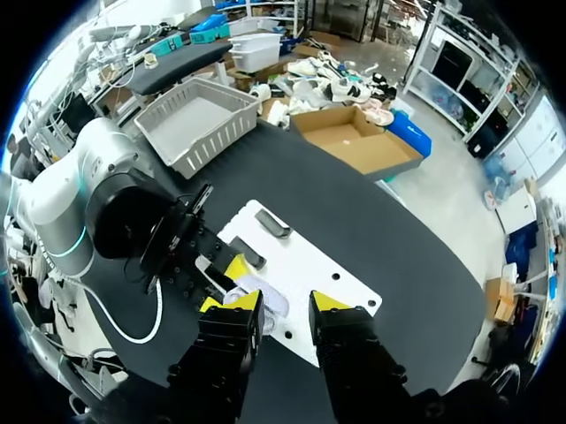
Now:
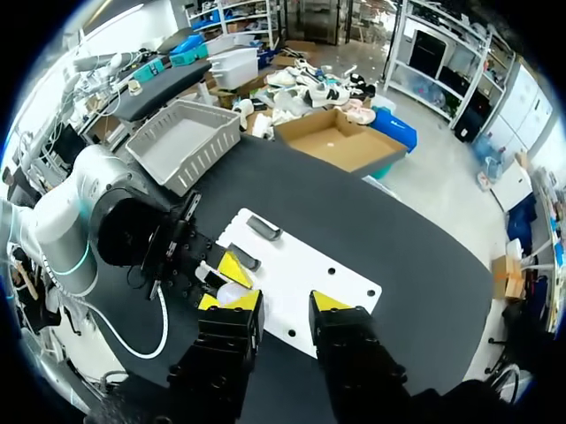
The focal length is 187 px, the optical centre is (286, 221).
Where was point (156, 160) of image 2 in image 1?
[165, 138]
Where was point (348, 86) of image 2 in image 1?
[370, 85]
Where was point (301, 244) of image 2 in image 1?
[309, 245]
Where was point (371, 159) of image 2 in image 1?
[387, 164]
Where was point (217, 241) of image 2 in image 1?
[222, 233]
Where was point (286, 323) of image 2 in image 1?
[285, 324]
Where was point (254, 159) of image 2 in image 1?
[268, 148]
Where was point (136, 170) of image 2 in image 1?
[143, 148]
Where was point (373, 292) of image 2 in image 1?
[374, 303]
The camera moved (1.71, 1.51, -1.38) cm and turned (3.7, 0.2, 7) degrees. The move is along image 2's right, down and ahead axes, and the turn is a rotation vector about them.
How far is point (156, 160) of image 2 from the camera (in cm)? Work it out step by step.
In image 1: (165, 138)
Lens distortion: too large to triangulate
Estimated depth ~ 45.2 cm
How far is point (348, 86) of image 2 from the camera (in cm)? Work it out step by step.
In image 1: (370, 85)
Lens distortion: too large to triangulate
Estimated depth ~ 90.5 cm
